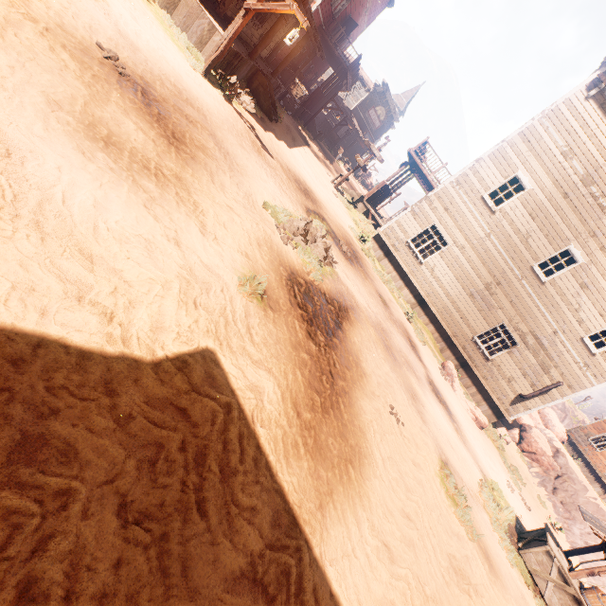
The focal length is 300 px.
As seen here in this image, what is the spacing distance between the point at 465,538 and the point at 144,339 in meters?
6.57

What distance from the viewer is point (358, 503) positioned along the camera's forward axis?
3691 mm

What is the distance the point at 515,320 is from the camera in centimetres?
1480

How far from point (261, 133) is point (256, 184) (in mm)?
5011

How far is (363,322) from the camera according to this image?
7910 millimetres

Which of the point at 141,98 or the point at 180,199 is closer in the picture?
the point at 180,199

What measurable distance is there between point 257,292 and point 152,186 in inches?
74.7

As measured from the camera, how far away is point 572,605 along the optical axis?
282 inches

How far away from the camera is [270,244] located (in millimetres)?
5902

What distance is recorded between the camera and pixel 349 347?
247 inches

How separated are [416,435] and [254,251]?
16.6 feet

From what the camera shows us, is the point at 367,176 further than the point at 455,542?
Yes

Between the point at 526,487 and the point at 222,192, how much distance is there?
18.8 m

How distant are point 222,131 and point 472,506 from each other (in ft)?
35.3

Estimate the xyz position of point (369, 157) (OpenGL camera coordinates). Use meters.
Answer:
(3.94, 8.57, -17.88)

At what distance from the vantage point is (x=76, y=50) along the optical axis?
4.37m

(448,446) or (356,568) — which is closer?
(356,568)

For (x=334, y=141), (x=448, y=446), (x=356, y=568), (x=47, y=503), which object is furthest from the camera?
(x=334, y=141)

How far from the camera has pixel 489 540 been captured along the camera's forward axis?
21.1 feet

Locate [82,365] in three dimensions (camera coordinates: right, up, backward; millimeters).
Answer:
(-1545, -442, -2127)

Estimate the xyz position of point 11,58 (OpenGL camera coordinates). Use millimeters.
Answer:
(-3131, 2632, -3258)

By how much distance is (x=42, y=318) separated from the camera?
6.82ft

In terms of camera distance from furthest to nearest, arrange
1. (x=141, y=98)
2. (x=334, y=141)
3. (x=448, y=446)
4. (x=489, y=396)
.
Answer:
(x=334, y=141)
(x=489, y=396)
(x=448, y=446)
(x=141, y=98)
